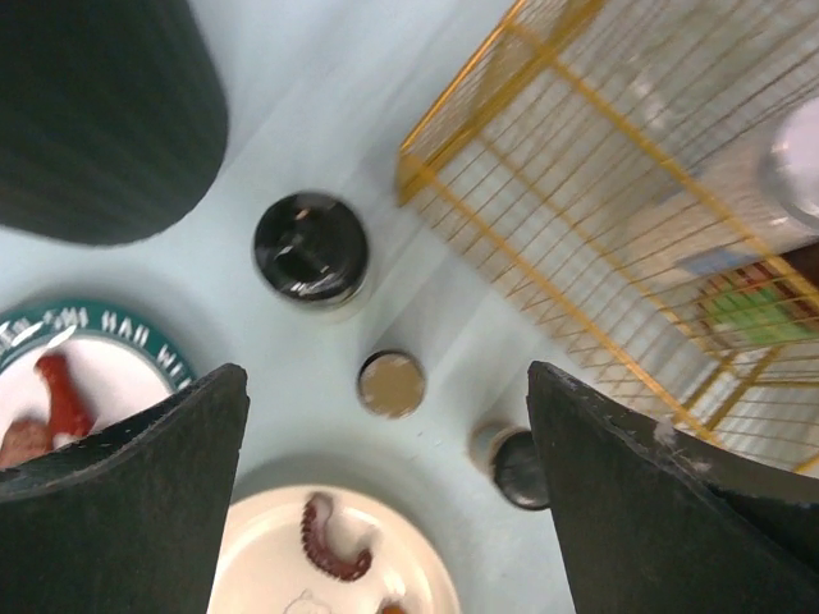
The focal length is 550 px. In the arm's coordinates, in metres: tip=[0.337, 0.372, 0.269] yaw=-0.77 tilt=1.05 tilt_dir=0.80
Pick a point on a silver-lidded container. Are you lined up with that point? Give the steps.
Silver-lidded container: pixel (811, 175)
Spot straight below the gripper: (388, 384)
Error right in the image ≈ 0.172 m
Error up in the image ≈ 0.083 m
Image right, in the arm's axes = (cos(yaw), sin(yaw)) = (cos(-0.77), sin(-0.77)) = (0.718, -0.696)
Image up, in the arm's axes = (-sin(yaw), cos(yaw)) = (0.696, 0.718)
Move = error right × image right + error up × image up = 0.172 × (0.718, -0.696) + 0.083 × (0.696, 0.718) = (0.181, -0.060) m
Goal = tip + move = (0.337, 0.372) + (0.181, -0.060) = (0.518, 0.312) m
Distance to move = √(0.181² + (-0.060)²) = 0.191 m
Lined up (within 0.02 m)? 0.191 ≥ 0.02, so no
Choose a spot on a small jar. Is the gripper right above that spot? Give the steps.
Small jar: pixel (502, 450)
Spot straight below the gripper: (388, 384)
Error right in the image ≈ 0.060 m
Error up in the image ≈ -0.033 m
Image right, in the arm's axes = (cos(yaw), sin(yaw)) = (cos(-0.77), sin(-0.77)) = (0.718, -0.696)
Image up, in the arm's axes = (-sin(yaw), cos(yaw)) = (0.696, 0.718)
Move = error right × image right + error up × image up = 0.060 × (0.718, -0.696) + (-0.033) × (0.696, 0.718) = (0.020, -0.065) m
Goal = tip + move = (0.337, 0.372) + (0.020, -0.065) = (0.357, 0.307) m
Distance to move = √(0.020² + (-0.065)²) = 0.068 m
Lined up (within 0.02 m)? 0.068 ≥ 0.02, so no
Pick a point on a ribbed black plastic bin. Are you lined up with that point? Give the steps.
Ribbed black plastic bin: pixel (35, 120)
Spot straight below the gripper: (388, 384)
Error right in the image ≈ -0.139 m
Error up in the image ≈ 0.100 m
Image right, in the arm's axes = (cos(yaw), sin(yaw)) = (cos(-0.77), sin(-0.77)) = (0.718, -0.696)
Image up, in the arm's axes = (-sin(yaw), cos(yaw)) = (0.696, 0.718)
Move = error right × image right + error up × image up = -0.139 × (0.718, -0.696) + 0.100 × (0.696, 0.718) = (-0.030, 0.169) m
Goal = tip + move = (0.337, 0.372) + (-0.030, 0.169) = (0.307, 0.541) m
Distance to move = √((-0.030)² + 0.169²) = 0.172 m
Lined up (within 0.02 m)? 0.172 ≥ 0.02, so no
